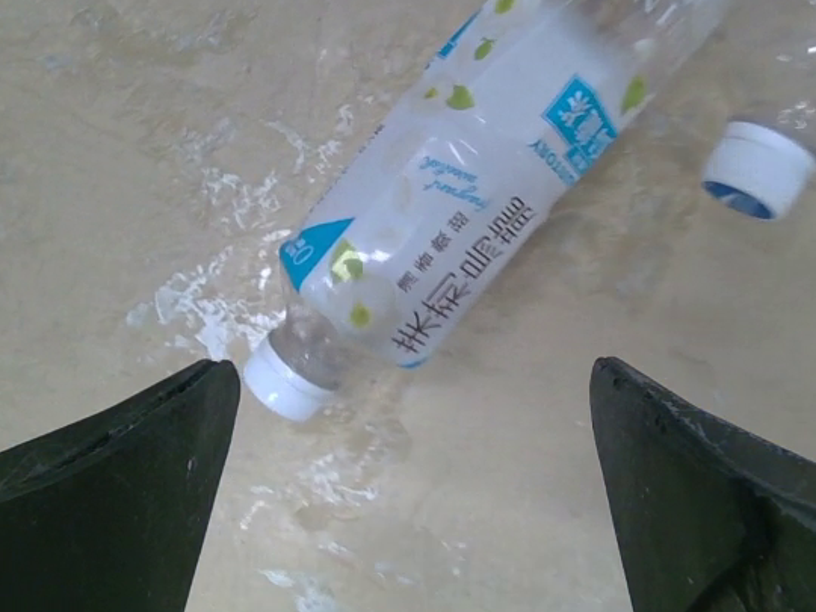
A crop window is centered on the bottle located at <540, 80>. To re-center it on the white cap located at <762, 166>, which way should it slide, left or right?
right
Splitting the photo into two halves along a vertical line through the gripper, is the white cap located at <762, 166> missing from the left or right part?
left
